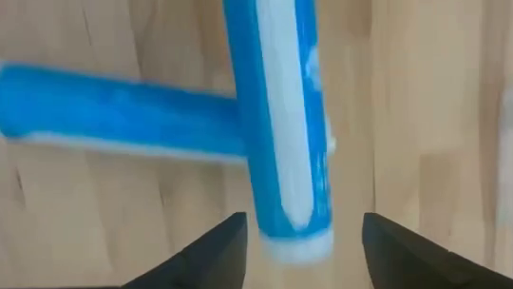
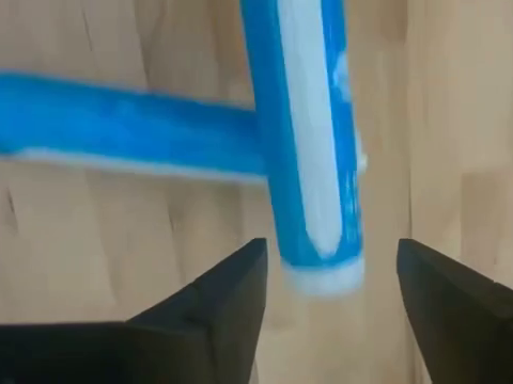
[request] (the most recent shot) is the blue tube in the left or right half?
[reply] left
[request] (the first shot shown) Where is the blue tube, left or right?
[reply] left
